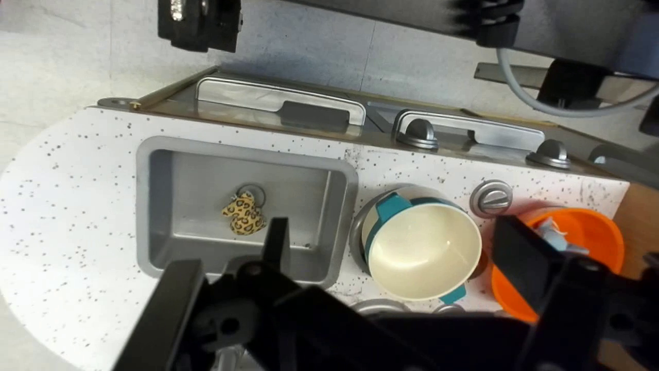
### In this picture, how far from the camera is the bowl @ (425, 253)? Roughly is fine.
45 centimetres

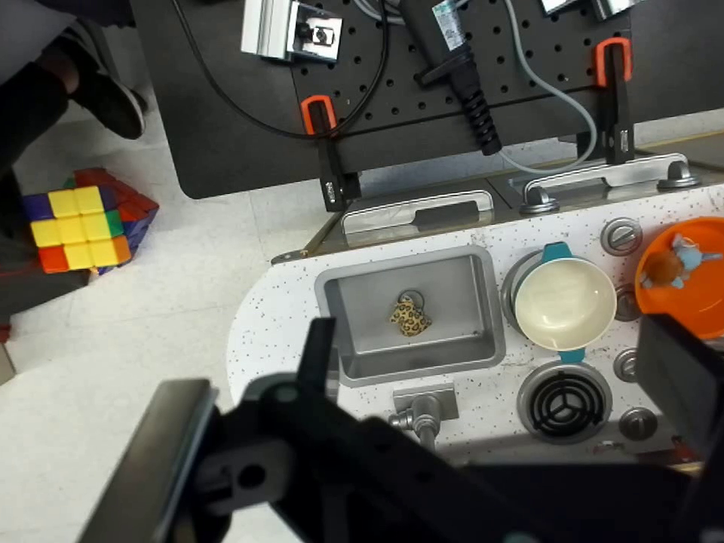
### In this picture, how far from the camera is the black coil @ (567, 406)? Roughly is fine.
78 centimetres

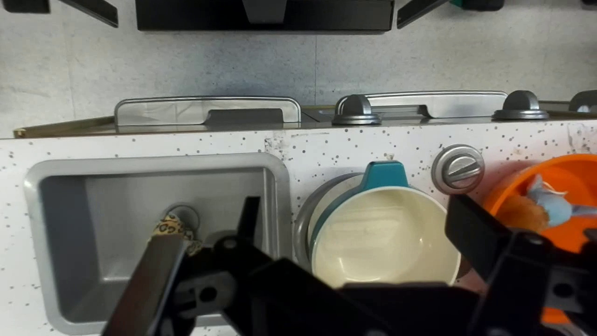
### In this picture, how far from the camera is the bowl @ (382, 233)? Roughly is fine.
32 centimetres

